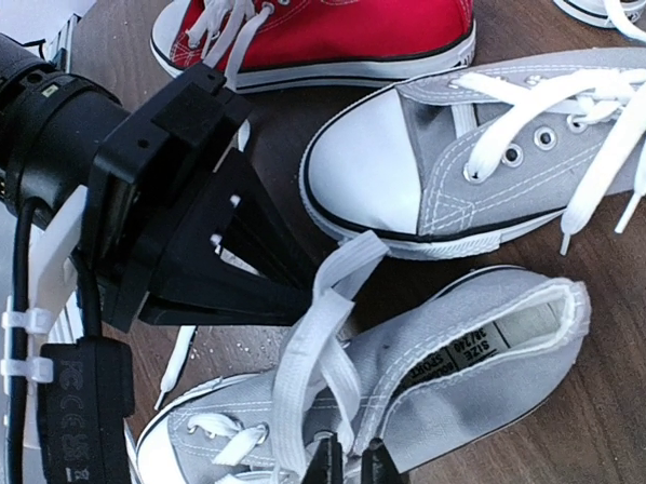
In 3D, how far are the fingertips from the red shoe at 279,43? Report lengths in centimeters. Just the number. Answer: 20.6
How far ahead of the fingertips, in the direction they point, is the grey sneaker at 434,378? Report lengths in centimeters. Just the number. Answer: 3.4
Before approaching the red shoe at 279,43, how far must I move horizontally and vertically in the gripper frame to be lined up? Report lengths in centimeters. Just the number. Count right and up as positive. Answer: [-4.1, 12.6]
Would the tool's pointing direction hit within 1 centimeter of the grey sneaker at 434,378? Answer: no
